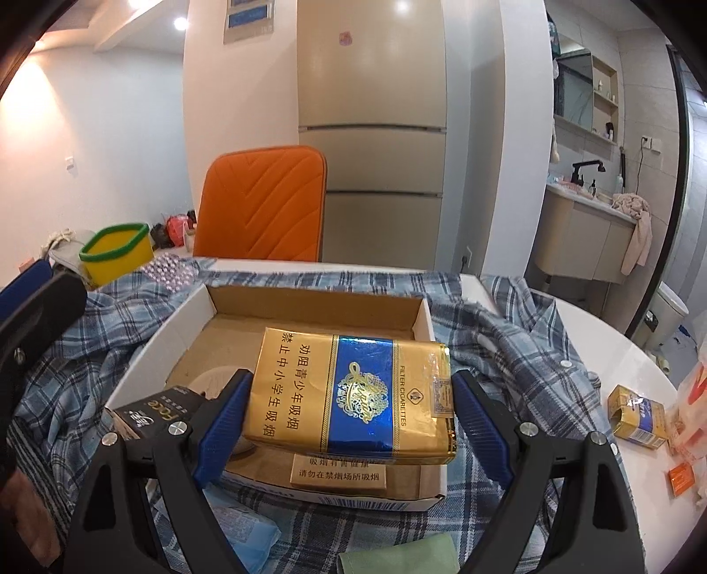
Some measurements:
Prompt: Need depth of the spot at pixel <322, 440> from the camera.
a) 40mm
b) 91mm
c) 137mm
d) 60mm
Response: b

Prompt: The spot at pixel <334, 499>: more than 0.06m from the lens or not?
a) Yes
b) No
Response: a

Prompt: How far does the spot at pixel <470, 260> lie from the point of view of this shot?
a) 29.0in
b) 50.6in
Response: b

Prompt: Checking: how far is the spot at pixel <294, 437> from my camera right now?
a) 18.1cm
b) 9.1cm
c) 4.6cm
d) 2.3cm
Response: b

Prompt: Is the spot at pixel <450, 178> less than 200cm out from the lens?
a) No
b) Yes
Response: b

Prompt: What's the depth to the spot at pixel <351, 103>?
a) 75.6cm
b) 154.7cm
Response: a

